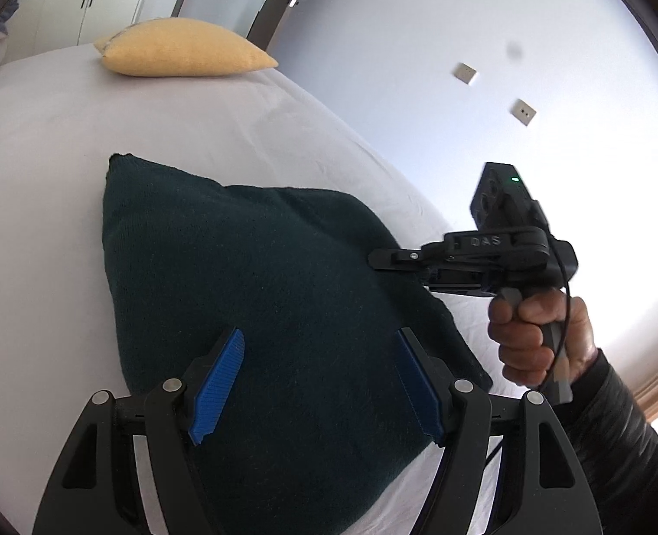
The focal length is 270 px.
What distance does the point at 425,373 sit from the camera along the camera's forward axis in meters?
0.08

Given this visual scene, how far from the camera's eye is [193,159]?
0.816 ft

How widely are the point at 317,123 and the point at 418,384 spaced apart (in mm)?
504

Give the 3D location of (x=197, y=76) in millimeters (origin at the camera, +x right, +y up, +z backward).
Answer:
(-278, 404, -412)

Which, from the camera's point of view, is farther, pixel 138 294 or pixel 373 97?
pixel 373 97

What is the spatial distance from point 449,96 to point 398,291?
1391mm

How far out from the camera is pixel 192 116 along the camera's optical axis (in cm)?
30.5

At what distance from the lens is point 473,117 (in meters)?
1.05

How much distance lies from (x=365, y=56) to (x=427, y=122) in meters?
0.62

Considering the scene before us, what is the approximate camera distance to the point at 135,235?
114mm

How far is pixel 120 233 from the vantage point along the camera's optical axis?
0.369 ft

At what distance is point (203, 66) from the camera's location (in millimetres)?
392

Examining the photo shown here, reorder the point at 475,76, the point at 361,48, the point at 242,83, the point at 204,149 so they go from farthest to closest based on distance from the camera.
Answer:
the point at 361,48 > the point at 475,76 > the point at 242,83 > the point at 204,149

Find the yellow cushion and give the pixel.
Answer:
(183, 48)

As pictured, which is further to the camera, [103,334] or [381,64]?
[381,64]

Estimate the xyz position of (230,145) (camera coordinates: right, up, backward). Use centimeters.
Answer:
(-12.3, 15.4, -29.6)

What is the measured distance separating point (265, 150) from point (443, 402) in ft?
1.11

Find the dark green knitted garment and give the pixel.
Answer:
(248,295)

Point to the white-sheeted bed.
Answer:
(44, 156)

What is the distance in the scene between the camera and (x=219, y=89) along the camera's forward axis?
0.41 metres
